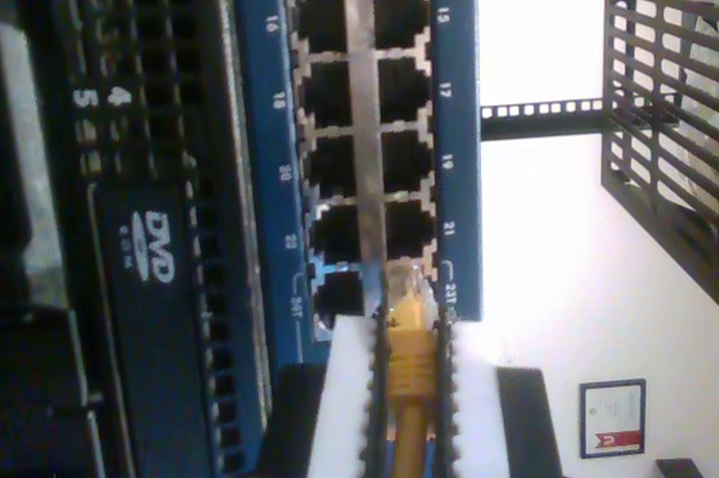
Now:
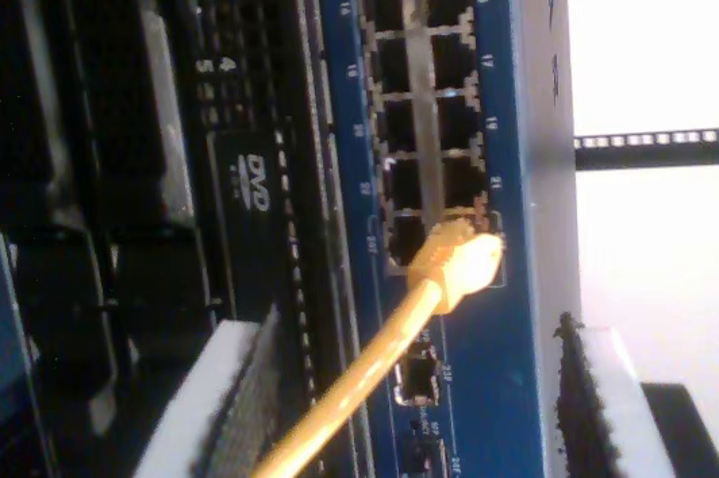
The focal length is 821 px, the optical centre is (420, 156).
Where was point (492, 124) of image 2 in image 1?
[448, 163]
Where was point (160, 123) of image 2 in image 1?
[21, 175]
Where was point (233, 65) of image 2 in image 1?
[127, 97]
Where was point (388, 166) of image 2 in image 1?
[320, 214]
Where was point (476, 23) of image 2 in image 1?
[433, 46]
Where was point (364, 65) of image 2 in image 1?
[293, 94]
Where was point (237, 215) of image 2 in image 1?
[128, 289]
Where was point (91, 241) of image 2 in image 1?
out of view
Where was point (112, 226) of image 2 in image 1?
out of view
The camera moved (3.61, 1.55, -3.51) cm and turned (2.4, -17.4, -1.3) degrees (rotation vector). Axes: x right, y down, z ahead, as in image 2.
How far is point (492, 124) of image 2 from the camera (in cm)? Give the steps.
In image 1: (448, 163)
Lens distortion: small
Corrected for the turn = (448, 163) rotated by (-2.4, 17.4, 1.3) degrees = (708, 203)
Parallax in x = 708 - 492 = 216 px
Pixels from centre = 708 - 420 = 288 px
Depth = (focal length * move right - pixels from centre * move ahead) / parallax = (821 * 3.61 - 288 * (-3.51)) / 216 = (2963.81 - (-1010.88)) / 216 = 3974.69 / 216 = 18.4 cm
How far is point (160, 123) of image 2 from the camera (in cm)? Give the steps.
In image 1: (21, 175)
Lens distortion: small
Corrected for the turn = (21, 175) rotated by (-2.4, 17.4, 1.3) degrees = (296, 201)
Parallax in x = 296 - 160 = 136 px
Pixels from centre = 296 - 420 = -124 px
Depth = (focal length * move right - pixels from centre * move ahead) / parallax = (821 * 3.61 - (-124) * (-3.51)) / 136 = (2963.81 - 435.24) / 136 = 2528.57 / 136 = 18.6 cm
